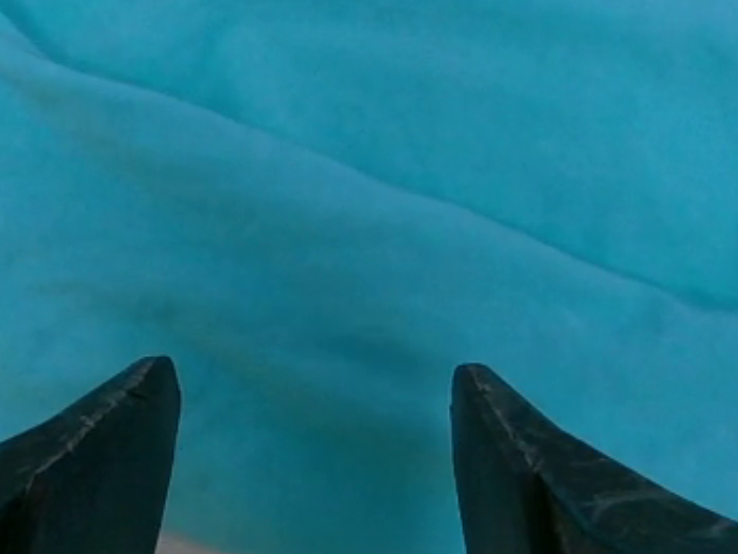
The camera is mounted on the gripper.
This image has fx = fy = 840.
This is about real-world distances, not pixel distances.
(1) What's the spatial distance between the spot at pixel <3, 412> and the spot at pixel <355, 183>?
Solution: ~10.0 centimetres
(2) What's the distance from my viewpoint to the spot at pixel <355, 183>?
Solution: Maybe 19.2 centimetres.
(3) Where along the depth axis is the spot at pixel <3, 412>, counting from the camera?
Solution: It's about 19.5 centimetres away.
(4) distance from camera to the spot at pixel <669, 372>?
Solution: About 18.5 centimetres.
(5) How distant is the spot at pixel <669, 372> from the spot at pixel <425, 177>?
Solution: Roughly 6.9 centimetres.
